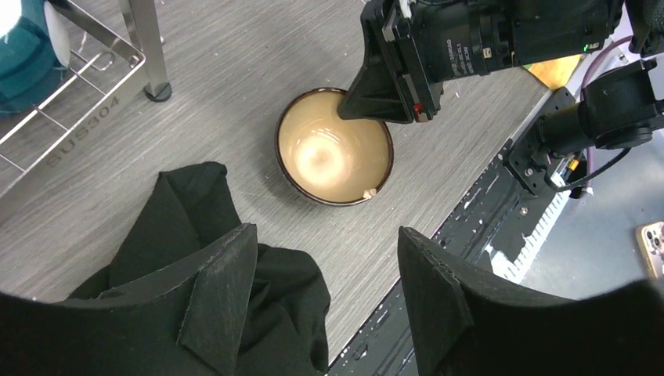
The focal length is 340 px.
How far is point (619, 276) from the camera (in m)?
0.499
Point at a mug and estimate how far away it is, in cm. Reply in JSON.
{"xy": [35, 52], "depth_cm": 21.1}
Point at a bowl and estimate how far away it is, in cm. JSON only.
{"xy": [335, 152], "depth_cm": 35.2}
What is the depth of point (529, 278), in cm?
43.2
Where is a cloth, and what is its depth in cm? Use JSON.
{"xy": [187, 217], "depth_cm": 25.4}
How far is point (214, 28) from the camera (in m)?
0.347
